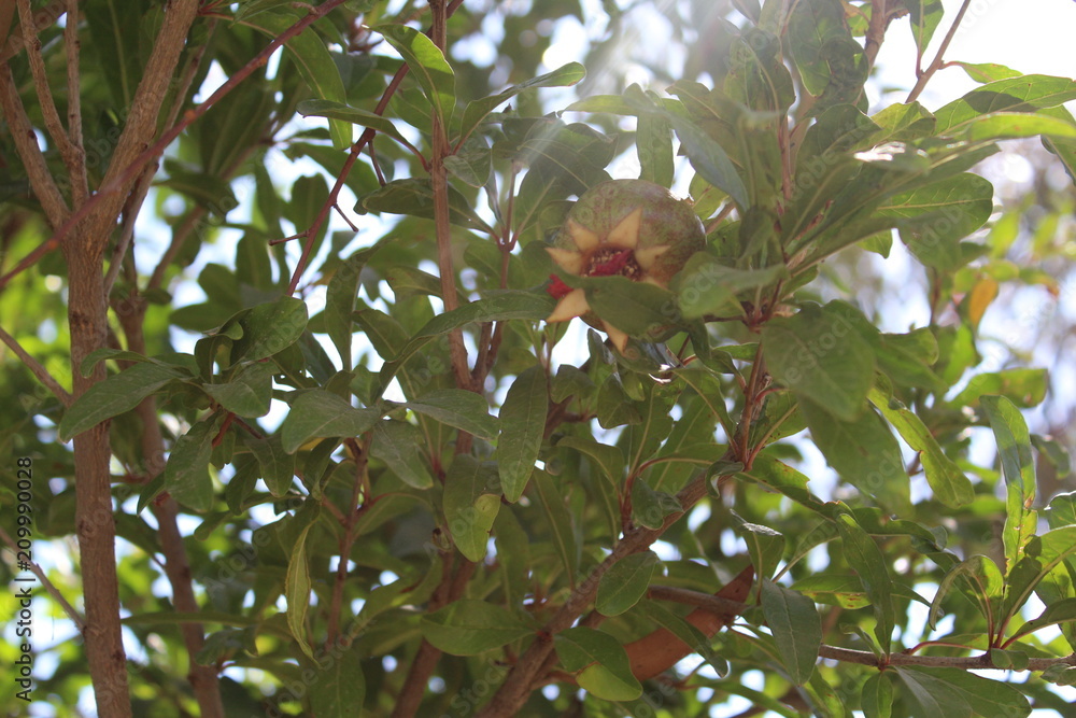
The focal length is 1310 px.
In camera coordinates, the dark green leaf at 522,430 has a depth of 18 in.
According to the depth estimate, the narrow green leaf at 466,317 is 18 in from the camera.
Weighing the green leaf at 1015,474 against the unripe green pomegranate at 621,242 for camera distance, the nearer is the unripe green pomegranate.
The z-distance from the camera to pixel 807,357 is 16 in.
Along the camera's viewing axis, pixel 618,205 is 18 in out.
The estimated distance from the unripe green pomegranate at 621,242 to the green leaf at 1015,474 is 8 in.
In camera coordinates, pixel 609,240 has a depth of 18 in.
